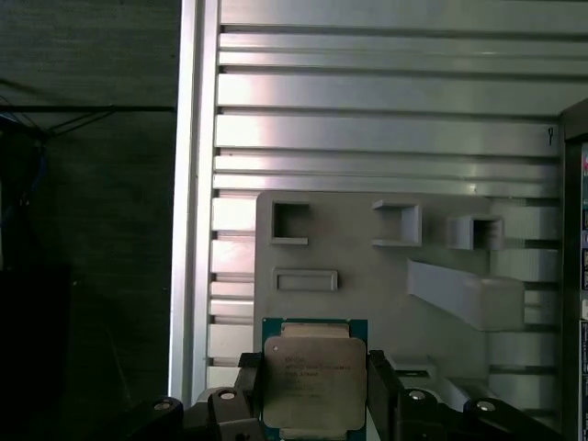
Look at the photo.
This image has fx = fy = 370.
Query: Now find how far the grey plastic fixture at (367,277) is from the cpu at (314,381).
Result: 19.7 centimeters
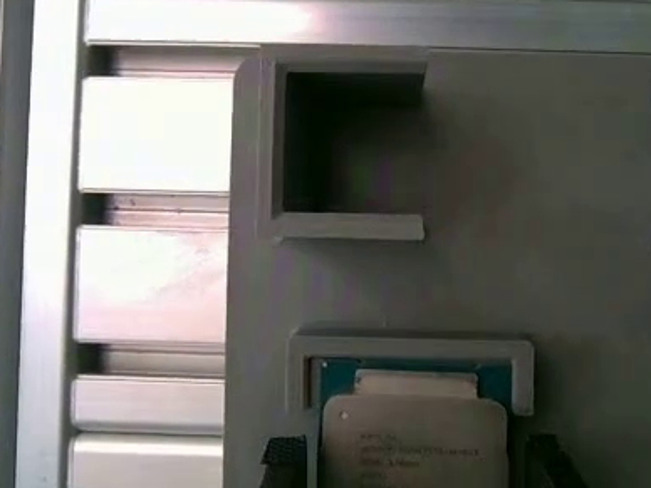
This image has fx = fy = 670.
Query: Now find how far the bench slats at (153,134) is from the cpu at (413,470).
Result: 10.8 centimeters
